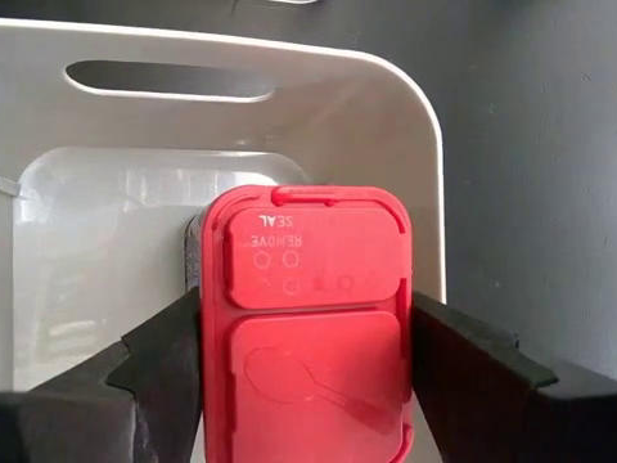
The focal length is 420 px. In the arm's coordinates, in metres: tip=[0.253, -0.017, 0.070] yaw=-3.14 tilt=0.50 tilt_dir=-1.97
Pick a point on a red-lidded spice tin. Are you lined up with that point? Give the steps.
Red-lidded spice tin: pixel (306, 309)
Spot straight below the gripper: (313, 306)
Offset right in the picture: about -0.010 m
Offset up in the picture: about 0.002 m
Picture right, in the arm's axes = (cos(yaw), sin(yaw)) = (cos(-3.14), sin(-3.14)) = (-1.000, -0.002)
Picture up, in the arm's axes = (-sin(yaw), cos(yaw)) = (0.002, -1.000)
Move = offset right * picture right + offset up * picture up = -0.010 * (-1.000, -0.002) + 0.002 * (0.002, -1.000) = (0.010, -0.002) m
Goal = tip + move = (0.253, -0.017) + (0.010, -0.002) = (0.263, -0.019) m
Distance to move = sqrt(0.010^2 + (-0.002)^2) = 0.010 m
Lined up (within 0.02 m)? 0.010 < 0.02, so yes
